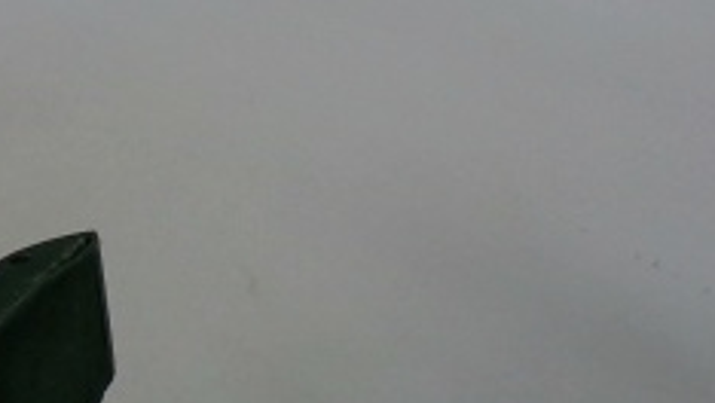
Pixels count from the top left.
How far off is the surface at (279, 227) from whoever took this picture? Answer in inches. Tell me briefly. 8.1 in from the camera.
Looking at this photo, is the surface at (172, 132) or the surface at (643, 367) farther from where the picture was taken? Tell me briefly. The surface at (172, 132) is the more distant one.
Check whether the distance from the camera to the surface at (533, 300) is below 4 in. No
